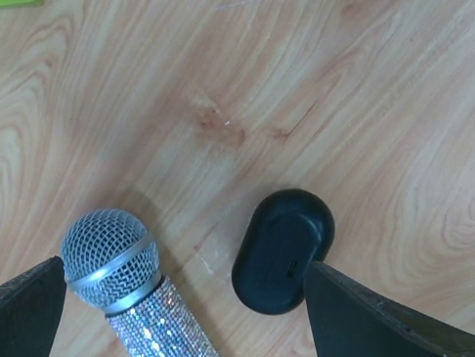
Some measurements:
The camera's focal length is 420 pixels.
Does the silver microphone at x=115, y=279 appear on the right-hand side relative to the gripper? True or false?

False

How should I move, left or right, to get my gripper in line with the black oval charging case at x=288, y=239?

Right, I think.

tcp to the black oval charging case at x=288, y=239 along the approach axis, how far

Close to 3.6 centimeters.

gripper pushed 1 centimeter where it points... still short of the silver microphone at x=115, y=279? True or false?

True

